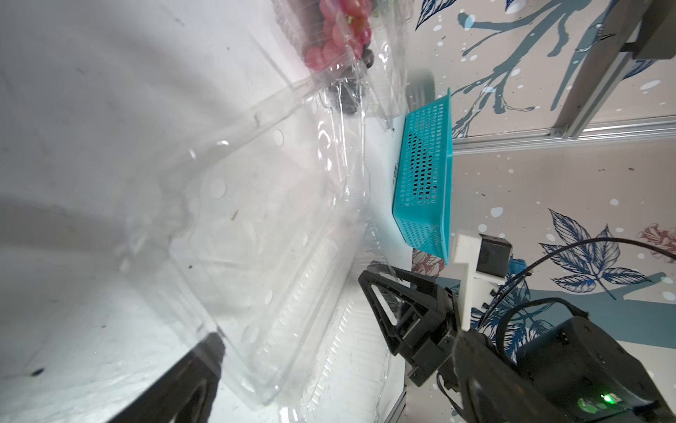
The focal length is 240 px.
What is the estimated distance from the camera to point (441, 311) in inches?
8.86

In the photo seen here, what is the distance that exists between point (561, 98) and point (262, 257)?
2.678 ft

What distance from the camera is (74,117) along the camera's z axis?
9.3 centimetres

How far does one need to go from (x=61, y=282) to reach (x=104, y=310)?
0.063 ft

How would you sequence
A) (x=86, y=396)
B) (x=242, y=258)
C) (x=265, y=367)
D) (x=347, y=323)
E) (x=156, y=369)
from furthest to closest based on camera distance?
(x=347, y=323) → (x=265, y=367) → (x=242, y=258) → (x=156, y=369) → (x=86, y=396)

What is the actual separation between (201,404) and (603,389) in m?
0.254

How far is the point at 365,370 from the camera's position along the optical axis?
15.33 inches

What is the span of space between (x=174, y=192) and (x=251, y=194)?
0.052m

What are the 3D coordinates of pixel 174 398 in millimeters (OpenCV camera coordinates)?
(-47, 51, 68)

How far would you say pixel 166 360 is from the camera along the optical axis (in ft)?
0.407

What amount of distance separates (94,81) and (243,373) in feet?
0.582

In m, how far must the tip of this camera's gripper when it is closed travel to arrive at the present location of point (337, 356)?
0.242

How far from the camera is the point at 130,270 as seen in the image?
0.110 m

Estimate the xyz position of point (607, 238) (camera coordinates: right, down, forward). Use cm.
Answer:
(64.5, 7.2, 56.4)

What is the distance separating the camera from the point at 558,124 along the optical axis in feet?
2.255

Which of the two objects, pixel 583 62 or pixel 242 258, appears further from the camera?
pixel 583 62

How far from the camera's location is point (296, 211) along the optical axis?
0.220 m

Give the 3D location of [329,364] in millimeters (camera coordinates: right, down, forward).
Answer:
(-9, 174, 280)

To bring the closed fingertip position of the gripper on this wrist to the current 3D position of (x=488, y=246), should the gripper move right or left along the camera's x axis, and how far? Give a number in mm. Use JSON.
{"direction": "right", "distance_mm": 141}

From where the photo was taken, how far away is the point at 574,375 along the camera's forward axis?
0.583 ft

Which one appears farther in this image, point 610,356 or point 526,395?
point 610,356

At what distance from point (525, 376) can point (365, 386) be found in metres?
0.260

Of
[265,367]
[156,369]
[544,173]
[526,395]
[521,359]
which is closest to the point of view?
[526,395]

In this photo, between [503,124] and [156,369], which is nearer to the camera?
[156,369]

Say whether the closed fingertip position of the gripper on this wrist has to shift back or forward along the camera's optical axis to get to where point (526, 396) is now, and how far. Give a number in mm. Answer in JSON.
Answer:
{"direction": "back", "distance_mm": 32}

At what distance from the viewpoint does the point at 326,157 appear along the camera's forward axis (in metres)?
0.265

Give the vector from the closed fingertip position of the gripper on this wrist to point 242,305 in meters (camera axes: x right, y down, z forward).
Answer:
(-0.067, 0.014, 0.071)
